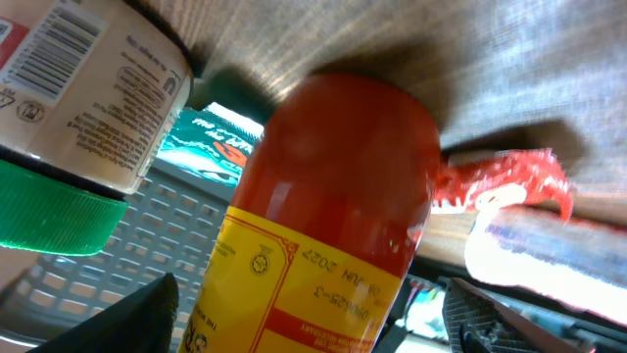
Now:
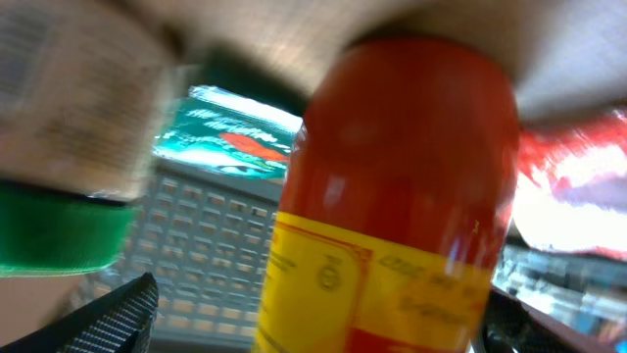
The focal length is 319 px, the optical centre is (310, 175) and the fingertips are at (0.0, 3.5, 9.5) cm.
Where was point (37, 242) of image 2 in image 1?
[46, 223]
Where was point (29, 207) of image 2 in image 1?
[48, 189]
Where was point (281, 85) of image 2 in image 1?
[268, 106]
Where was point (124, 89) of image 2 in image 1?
[152, 95]
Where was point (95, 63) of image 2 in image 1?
[132, 68]
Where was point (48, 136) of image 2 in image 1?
[80, 127]
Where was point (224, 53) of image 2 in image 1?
[230, 76]
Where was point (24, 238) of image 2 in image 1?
[37, 217]
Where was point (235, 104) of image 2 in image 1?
[233, 119]
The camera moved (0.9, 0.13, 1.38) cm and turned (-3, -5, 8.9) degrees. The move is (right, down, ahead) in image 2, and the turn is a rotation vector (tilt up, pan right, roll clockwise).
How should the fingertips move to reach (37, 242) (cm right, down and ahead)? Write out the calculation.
Same point in image 1: (46, 223)
Lens distortion: small
Corrected for the turn = (46, 223) rotated by (3, 5, -8.9) degrees = (100, 239)
Shift in x = 100 - 37 = 63 px
Pixels from centre = 100 - 310 = -210 px
Depth = (focal length * move right - pixels from centre * move ahead) / shift = (319 * 0.9 - (-210) * 1.38) / 63 = (287.1 - (-289.8)) / 63 = 576.9 / 63 = 9.2 cm
Right of the camera = (x - centre x) * depth / focal length = (37 - 310) * 9.2 / 319 = -7.9 cm
Down from the camera = (y - centre y) * depth / focal length = (242 - 175) * 9.2 / 319 = 1.9 cm
From the fingertips = (right, down, depth) - fingertips = (-7.9, 1.9, 9.2) - (0.0, 3.5, 9.5) = (-7.9, -1.6, -0.3) cm
Is that point where the fingertips would close? no
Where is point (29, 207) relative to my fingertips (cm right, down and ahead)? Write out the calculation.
Same point in image 1: (48, 189)
Lens distortion: small
Corrected for the turn = (48, 189) rotated by (3, 5, -8.9) degrees = (96, 208)
Shift in x = 96 - 29 = 67 px
Pixels from centre = 96 - 310 = -214 px
Depth = (focal length * move right - pixels from centre * move ahead) / shift = (319 * 0.9 - (-214) * 1.38) / 67 = (287.1 - (-295.32)) / 67 = 582.42 / 67 = 8.7 cm
Right of the camera = (x - centre x) * depth / focal length = (29 - 310) * 8.7 / 319 = -7.7 cm
Down from the camera = (y - centre y) * depth / focal length = (207 - 175) * 8.7 / 319 = 0.9 cm
From the fingertips = (right, down, depth) - fingertips = (-7.7, 0.9, 8.7) - (0.0, 3.5, 9.5) = (-7.7, -2.6, -0.8) cm
Is that point where the fingertips would close? no
